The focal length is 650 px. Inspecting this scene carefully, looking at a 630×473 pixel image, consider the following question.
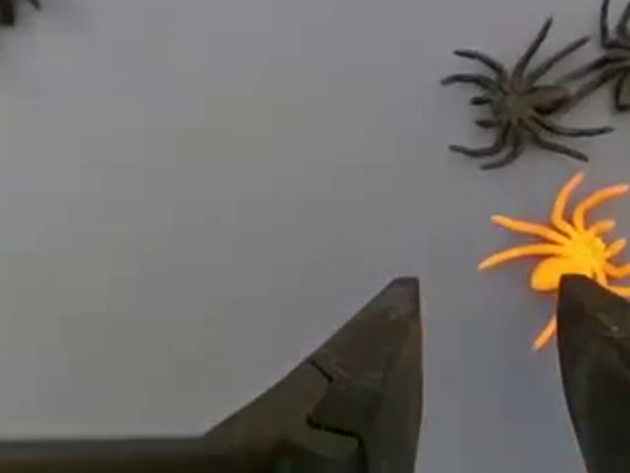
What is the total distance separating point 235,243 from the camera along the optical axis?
14.0cm

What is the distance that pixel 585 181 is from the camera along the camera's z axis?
12.5cm

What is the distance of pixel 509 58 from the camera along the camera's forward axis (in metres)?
0.129

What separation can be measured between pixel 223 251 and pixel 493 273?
0.185ft

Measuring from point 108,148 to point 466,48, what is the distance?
80 mm

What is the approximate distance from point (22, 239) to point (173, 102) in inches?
1.72

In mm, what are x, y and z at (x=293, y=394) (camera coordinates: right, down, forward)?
(-2, 16, 69)

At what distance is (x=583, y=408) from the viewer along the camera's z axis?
0.088 meters

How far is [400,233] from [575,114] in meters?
0.044

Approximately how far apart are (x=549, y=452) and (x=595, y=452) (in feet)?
0.143

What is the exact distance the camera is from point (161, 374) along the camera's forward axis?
5.60 inches

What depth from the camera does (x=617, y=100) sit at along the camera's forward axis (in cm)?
12.4

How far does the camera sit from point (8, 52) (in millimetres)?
153

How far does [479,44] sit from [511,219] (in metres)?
0.038

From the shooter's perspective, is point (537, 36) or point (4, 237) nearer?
point (537, 36)

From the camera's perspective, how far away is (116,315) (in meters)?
0.145

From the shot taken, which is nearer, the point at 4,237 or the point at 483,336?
the point at 483,336

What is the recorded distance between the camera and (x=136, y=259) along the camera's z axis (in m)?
0.145

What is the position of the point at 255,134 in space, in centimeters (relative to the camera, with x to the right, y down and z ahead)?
(-1.2, -2.2, 14.0)

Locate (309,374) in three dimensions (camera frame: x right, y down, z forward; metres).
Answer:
(0.000, 0.015, 0.073)
